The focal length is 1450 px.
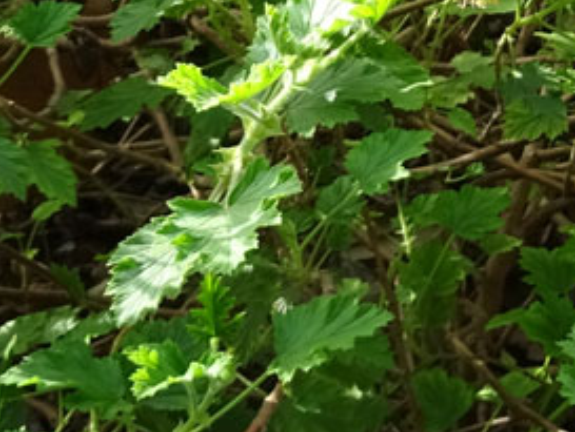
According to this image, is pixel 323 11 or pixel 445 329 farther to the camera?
pixel 445 329

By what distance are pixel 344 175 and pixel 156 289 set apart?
464mm

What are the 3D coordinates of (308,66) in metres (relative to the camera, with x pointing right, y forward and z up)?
(0.02, 1.26, 0.13)

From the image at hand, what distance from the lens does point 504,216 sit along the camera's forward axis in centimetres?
197

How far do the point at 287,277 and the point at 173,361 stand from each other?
0.31 m

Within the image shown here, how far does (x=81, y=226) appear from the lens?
7.44 feet

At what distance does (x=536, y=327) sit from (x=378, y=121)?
0.31 metres

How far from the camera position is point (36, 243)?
2247 mm

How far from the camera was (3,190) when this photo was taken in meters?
1.60

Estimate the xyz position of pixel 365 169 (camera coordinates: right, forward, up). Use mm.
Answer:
(77, 1448, 47)

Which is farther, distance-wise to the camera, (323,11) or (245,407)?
(245,407)

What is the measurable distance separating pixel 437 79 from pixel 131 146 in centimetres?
46

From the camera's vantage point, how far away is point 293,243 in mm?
1500

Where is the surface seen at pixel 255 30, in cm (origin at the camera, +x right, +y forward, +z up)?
(-3, 148, 19)

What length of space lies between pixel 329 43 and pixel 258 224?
222 mm

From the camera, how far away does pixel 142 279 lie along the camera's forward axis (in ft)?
4.03

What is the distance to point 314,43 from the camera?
1.23 m

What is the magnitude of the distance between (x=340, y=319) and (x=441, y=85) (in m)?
0.55

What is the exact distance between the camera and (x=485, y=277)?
1.96m

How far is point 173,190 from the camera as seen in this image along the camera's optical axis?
2286 mm
